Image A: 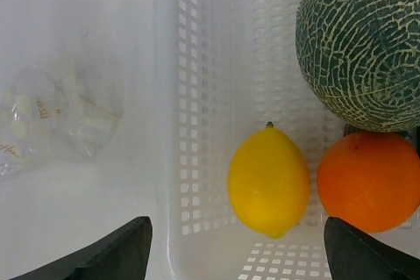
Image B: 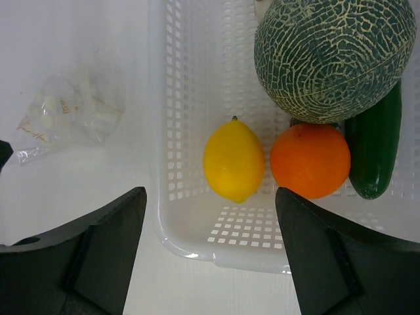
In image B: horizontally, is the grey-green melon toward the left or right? right
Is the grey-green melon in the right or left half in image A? right
